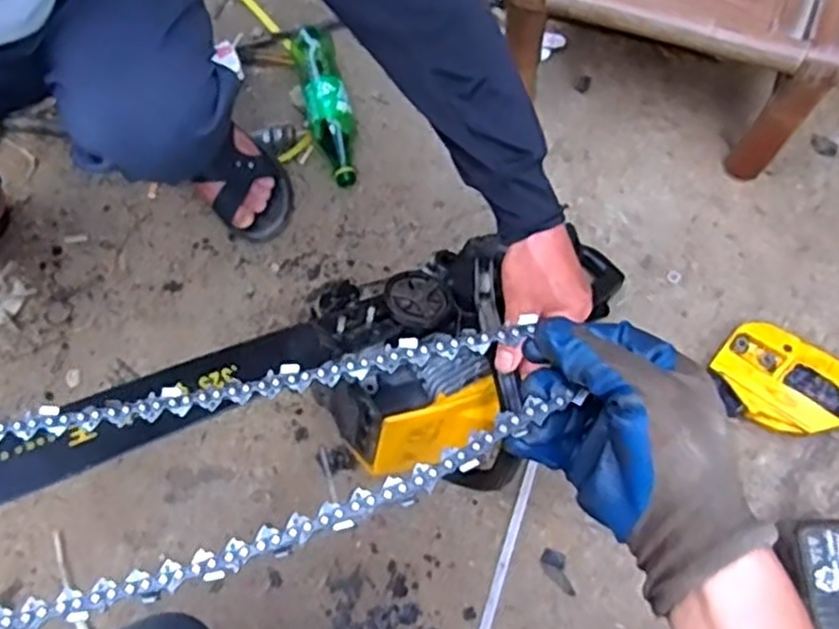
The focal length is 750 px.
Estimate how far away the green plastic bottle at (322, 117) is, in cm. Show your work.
Edge pixels: (306, 27), (346, 187)
Physical size ~ 22.5 cm
Apparent size = sqrt((346 - 306)**2 + (187 - 27)**2) = 165 px
Depth = focal length * physical size / apparent size = 750 * 22.5 / 165 = 102.3 cm
